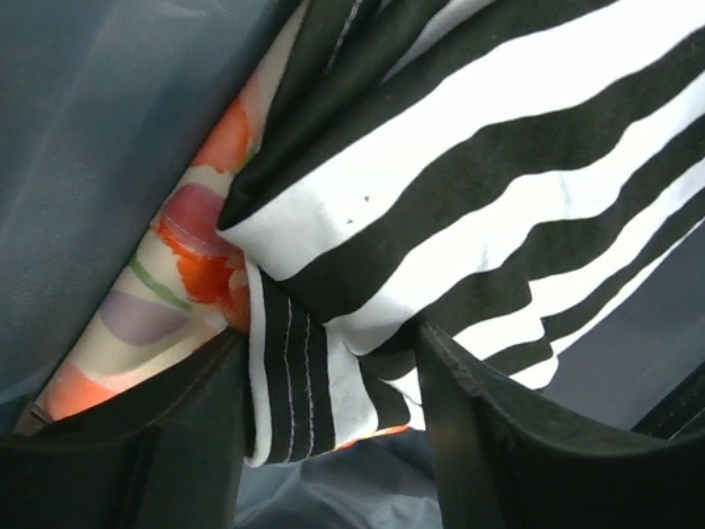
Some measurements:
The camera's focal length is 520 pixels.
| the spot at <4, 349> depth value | 122 mm |
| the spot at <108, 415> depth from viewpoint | 77 mm |
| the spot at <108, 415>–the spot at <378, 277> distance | 64 mm |
